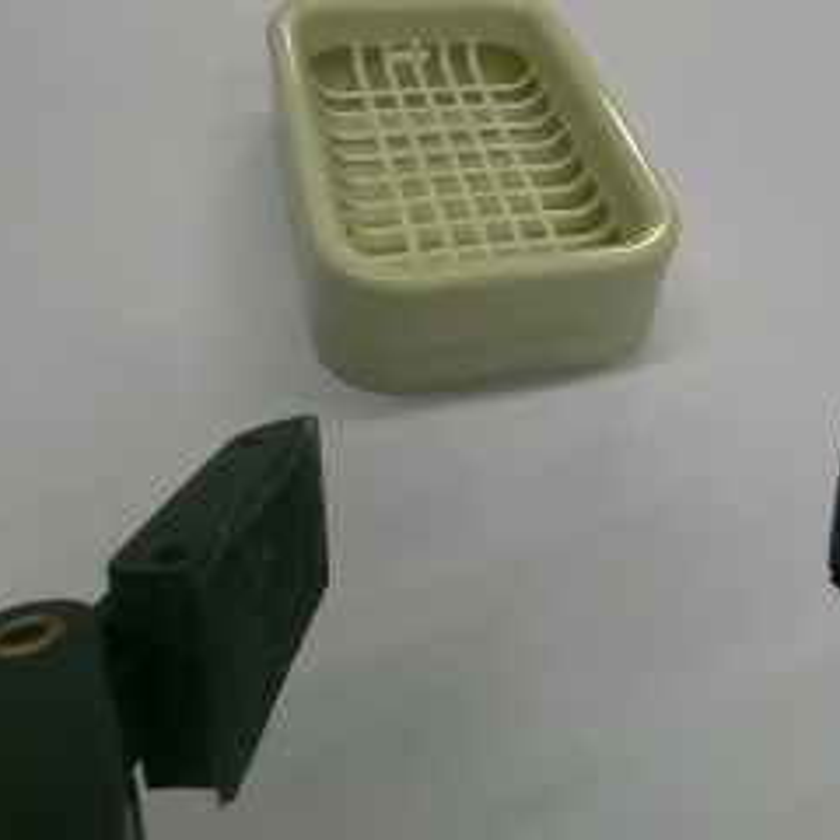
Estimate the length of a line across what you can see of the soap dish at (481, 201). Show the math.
Physical size: about 8.4 cm
Edge pixels: (295, 205), (638, 153)
Apparent size = sqrt((638 - 295)^2 + (205 - 153)^2) = 347 px
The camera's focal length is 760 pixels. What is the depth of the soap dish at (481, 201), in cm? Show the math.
Depth = focal length * physical size / apparent size = 760 * 8.4 / 347 = 18.4 cm
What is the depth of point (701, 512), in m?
0.167
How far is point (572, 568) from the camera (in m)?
0.155
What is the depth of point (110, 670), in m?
0.062
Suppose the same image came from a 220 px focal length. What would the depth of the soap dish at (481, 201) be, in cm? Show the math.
Depth = focal length * physical size / apparent size = 220 * 8.4 / 347 = 5.3 cm
